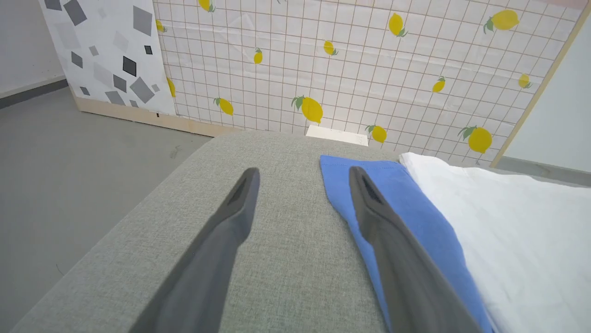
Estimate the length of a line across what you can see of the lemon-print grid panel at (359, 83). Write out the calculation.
Actual size ~ 123.4 cm
Edges: (174, 83), (540, 83)
Apparent size = 540 - 174 = 366 px
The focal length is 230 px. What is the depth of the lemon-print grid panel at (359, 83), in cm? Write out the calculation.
Distance = focal length * actual size / apparent size = 230 * 123.4 / 366 = 77.5 cm
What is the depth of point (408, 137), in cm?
81.7
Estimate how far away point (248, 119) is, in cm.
91.6
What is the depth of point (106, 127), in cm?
102.2
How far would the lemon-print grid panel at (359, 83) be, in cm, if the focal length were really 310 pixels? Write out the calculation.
Distance = focal length * actual size / apparent size = 310 * 123.4 / 366 = 104.5 cm
